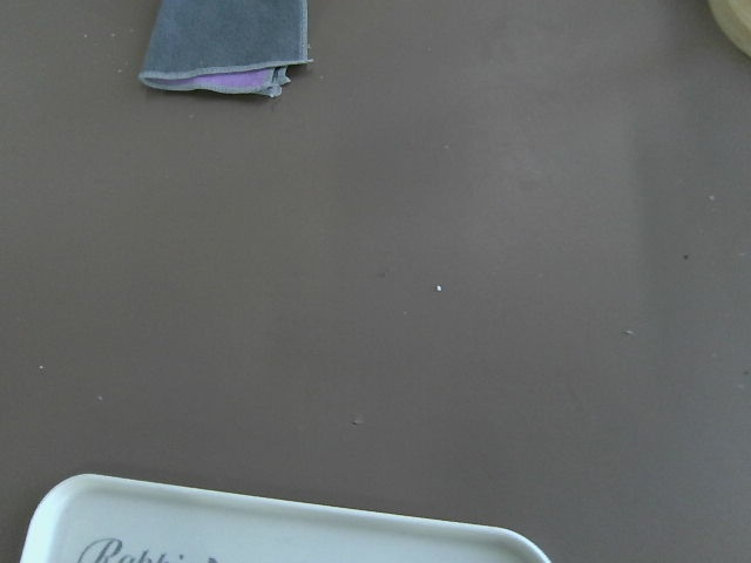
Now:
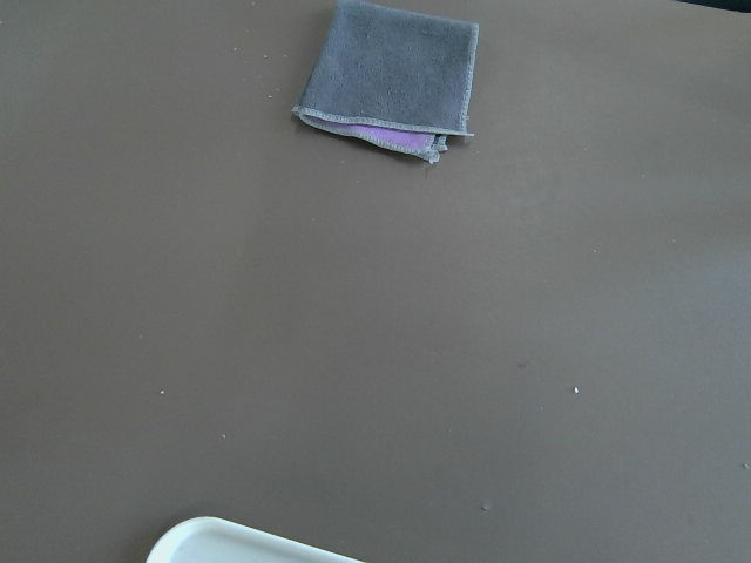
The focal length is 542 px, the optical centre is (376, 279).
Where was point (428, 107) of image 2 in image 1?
[265, 43]
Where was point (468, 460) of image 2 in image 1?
[336, 378]
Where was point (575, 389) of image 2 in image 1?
[438, 288]
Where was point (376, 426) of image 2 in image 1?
[242, 362]
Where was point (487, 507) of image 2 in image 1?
[358, 420]
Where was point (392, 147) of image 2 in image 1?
[234, 90]
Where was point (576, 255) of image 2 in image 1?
[429, 154]
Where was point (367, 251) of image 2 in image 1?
[222, 196]
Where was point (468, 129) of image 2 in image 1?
[309, 56]
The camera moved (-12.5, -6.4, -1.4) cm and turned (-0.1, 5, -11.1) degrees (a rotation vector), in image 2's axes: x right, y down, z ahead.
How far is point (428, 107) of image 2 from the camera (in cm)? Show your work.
Match in image 1: (265, 43)
Lens distortion: small
Corrected for the turn = (265, 43) rotated by (0.1, -5, 11.1) degrees = (264, 16)
Disparity in x = 264 − 428 = -164 px
Pixels from centre = 264 − 376 = -112 px
Depth = (focal length × move right − pixels from centre × move ahead) / disparity = (542 × (-12.5) − (-112) × (-1.4)) / (-164) = (-6775 − 156.8) / (-164) = -6931.8 / (-164) = 42.3 cm
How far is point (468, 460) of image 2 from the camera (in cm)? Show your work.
Match in image 1: (336, 378)
Lens distortion: small
Corrected for the turn = (336, 378) rotated by (0.1, -5, 11.1) degrees = (270, 364)
Disparity in x = 270 − 468 = -198 px
Pixels from centre = 270 − 376 = -106 px
Depth = (focal length × move right − pixels from centre × move ahead) / disparity = (542 × (-12.5) − (-106) × (-1.4)) / (-198) = (-6775 − 148.4) / (-198) = -6923.4 / (-198) = 35.0 cm
